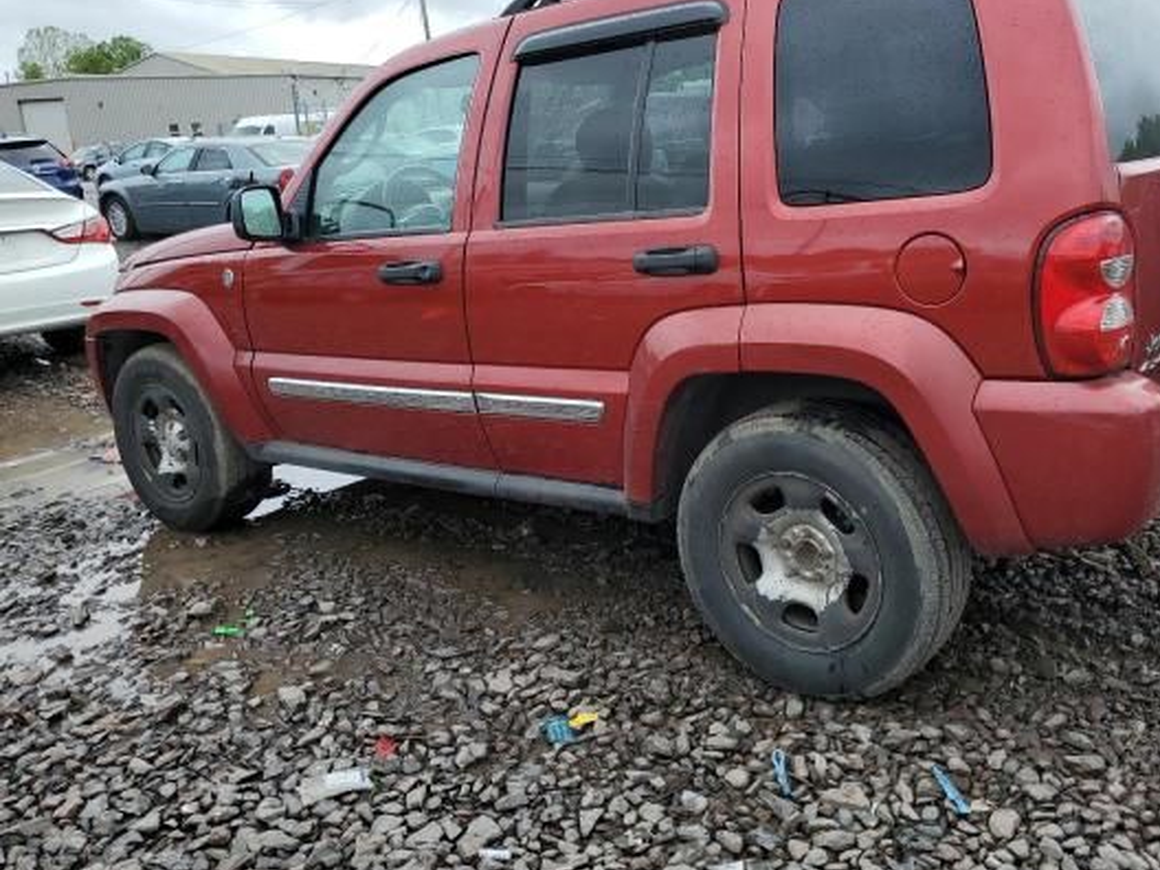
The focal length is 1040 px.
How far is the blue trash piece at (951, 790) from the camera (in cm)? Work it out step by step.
Edge pixels: (931, 766), (968, 815)
Physical size ≈ 14.5 cm
Size in pixels = √((968 - 931)² + (815 - 766)²) = 61 px
Distance = focal length × physical size / size in pixels = 1040 × 14.5 / 61 = 247.2 cm
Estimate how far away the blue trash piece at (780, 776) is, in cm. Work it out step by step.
Edge pixels: (776, 748), (786, 797)
Physical size ≈ 12.3 cm
Size in pixels = √((786 - 776)² + (797 - 748)²) = 50 px
Distance = focal length × physical size / size in pixels = 1040 × 12.3 / 50 = 255.8 cm
